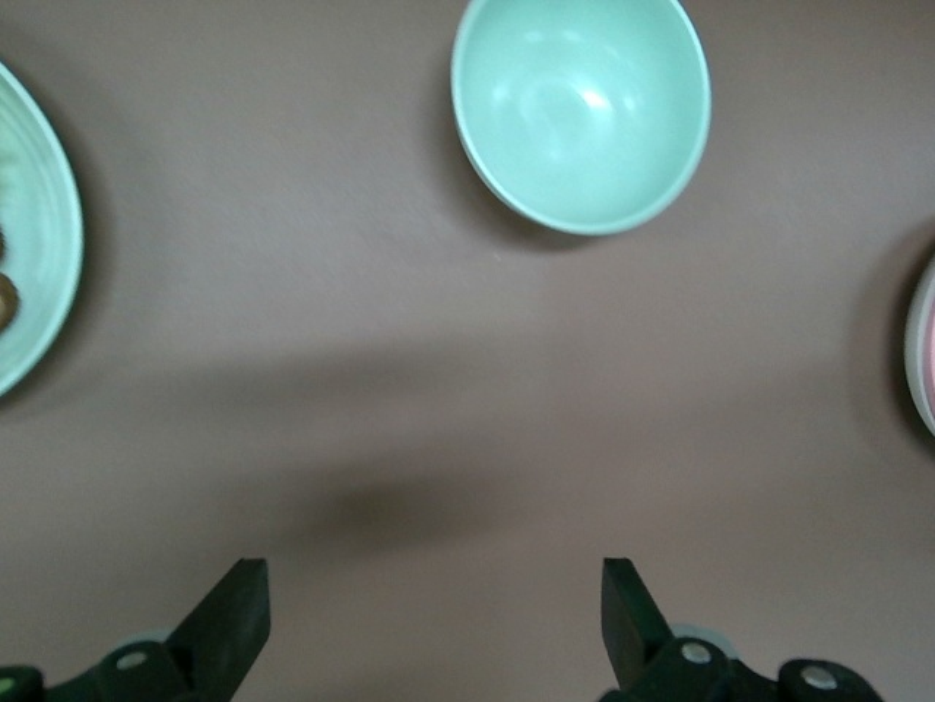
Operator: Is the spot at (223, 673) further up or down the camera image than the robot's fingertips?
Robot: down
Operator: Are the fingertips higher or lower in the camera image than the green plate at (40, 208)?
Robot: lower
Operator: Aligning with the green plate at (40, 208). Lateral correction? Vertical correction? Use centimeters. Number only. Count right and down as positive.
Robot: [-19.4, -12.3]
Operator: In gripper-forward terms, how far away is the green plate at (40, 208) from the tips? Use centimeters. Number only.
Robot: 11.2
